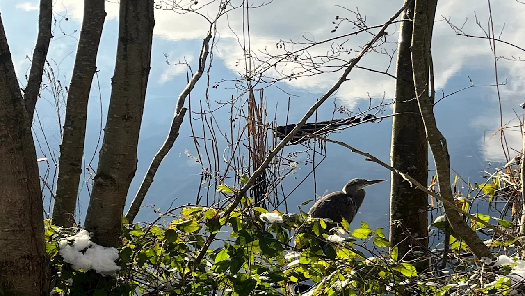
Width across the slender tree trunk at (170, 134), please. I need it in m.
0.05
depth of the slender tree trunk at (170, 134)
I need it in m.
3.54
